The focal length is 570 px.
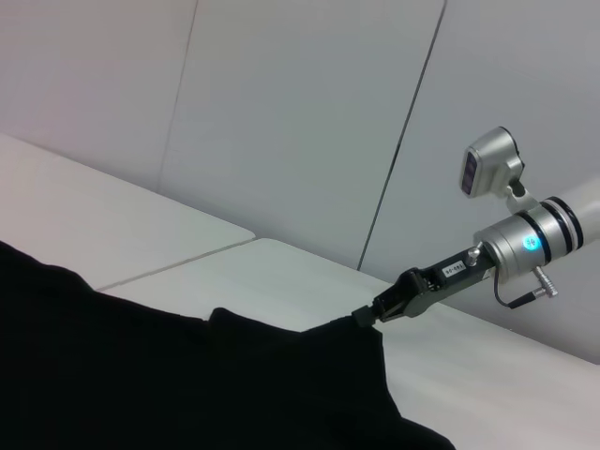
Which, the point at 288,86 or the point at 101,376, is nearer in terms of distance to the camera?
the point at 101,376

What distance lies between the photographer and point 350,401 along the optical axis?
0.473 m

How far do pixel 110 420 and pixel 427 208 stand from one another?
0.600 metres

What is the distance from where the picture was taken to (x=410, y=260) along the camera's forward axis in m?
0.881

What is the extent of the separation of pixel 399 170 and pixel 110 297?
49.5cm

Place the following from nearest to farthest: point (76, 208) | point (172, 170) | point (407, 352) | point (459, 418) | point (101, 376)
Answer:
point (101, 376) < point (459, 418) < point (407, 352) < point (76, 208) < point (172, 170)

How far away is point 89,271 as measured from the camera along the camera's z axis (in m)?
0.603

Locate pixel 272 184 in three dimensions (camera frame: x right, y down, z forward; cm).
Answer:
(-3.6, -7.2, 93.3)

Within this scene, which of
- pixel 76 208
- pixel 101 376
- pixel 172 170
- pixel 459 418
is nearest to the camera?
pixel 101 376

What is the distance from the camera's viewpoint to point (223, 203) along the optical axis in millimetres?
966

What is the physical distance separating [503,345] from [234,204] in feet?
1.540

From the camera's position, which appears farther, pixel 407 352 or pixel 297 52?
pixel 297 52

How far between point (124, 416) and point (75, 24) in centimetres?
81.5

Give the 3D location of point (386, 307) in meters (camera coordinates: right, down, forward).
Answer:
(0.091, 0.079, 0.563)

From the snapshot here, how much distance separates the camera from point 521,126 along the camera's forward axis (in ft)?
2.636

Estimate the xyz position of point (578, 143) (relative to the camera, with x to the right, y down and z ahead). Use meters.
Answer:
(0.387, -0.115, 0.785)

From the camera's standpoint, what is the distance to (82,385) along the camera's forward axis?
1.338ft

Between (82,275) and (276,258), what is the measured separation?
0.306 metres

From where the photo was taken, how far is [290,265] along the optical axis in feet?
2.661

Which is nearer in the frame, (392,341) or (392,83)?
(392,341)

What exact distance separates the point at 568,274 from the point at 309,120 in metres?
0.439

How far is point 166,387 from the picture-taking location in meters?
0.431

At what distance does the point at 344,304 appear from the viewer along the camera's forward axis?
0.725 m
